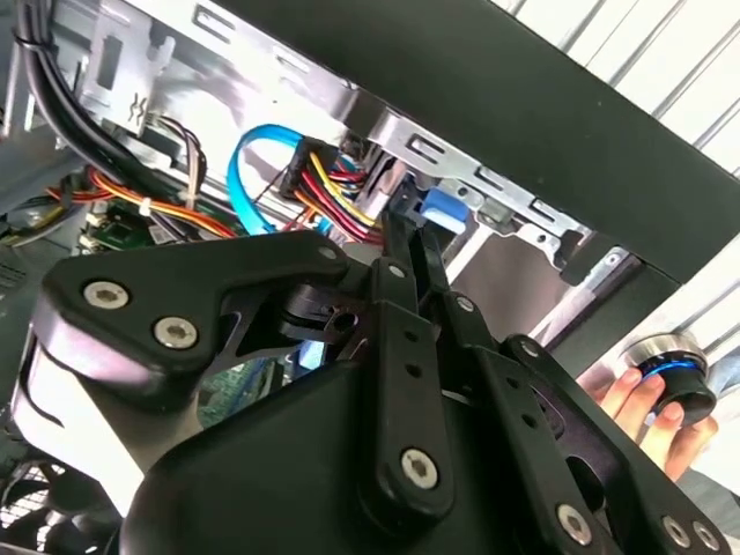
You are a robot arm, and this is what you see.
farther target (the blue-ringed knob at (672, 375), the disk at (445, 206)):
the blue-ringed knob
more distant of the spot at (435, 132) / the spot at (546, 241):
the spot at (546, 241)
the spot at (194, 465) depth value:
0.058 meters
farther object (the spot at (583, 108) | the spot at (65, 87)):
the spot at (65, 87)
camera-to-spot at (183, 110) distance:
0.300 meters
